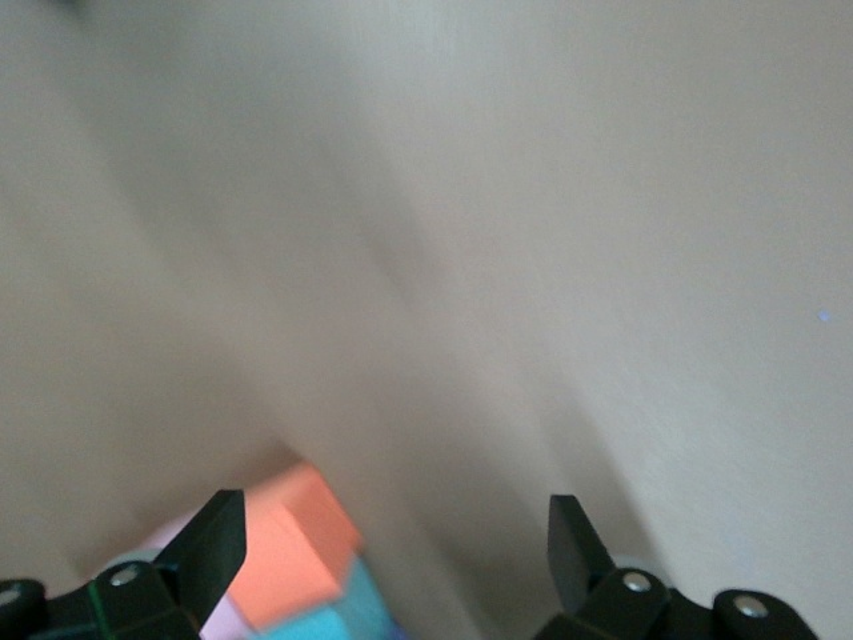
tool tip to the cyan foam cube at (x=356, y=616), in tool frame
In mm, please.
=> left 36 mm, down 132 mm, forward 144 mm
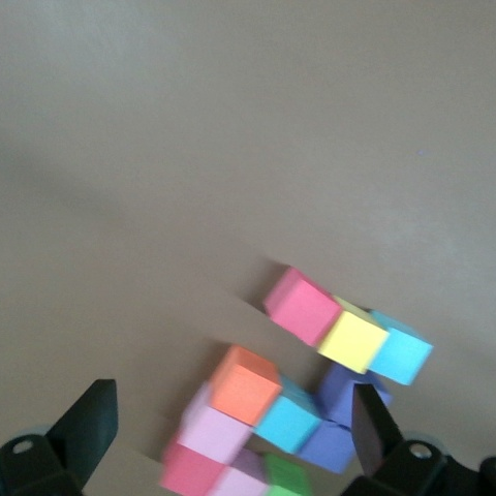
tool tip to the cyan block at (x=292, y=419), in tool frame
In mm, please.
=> right 49 mm, down 165 mm, forward 302 mm
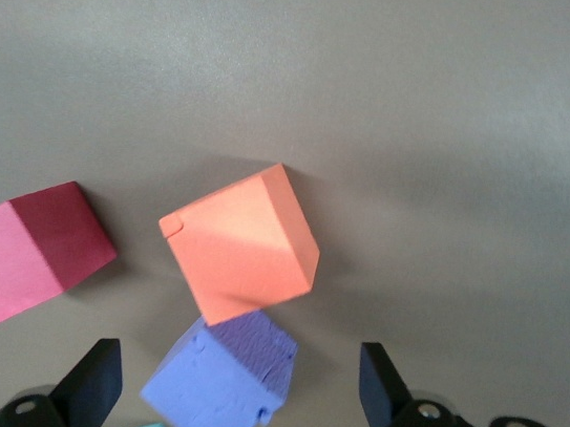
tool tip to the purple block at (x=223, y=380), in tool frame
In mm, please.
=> left 14 mm, down 36 mm, forward 53 mm
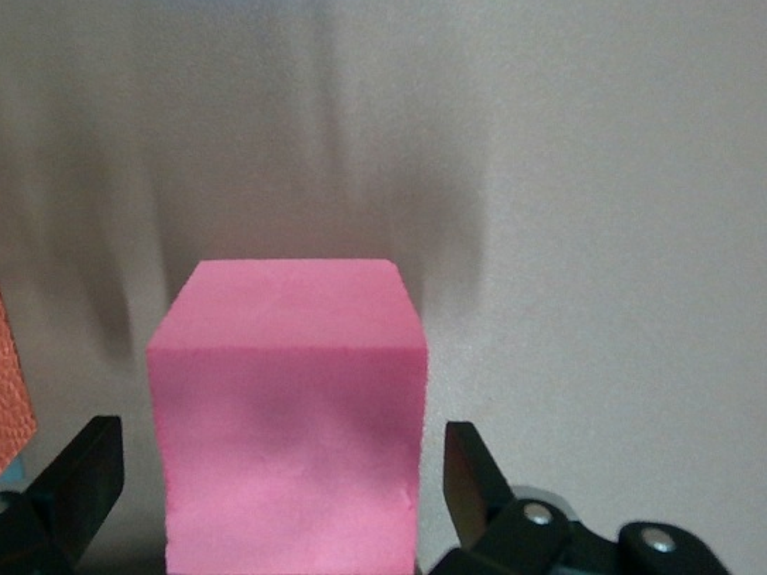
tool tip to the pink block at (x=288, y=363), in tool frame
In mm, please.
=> right 4 mm, up 43 mm, back 52 mm
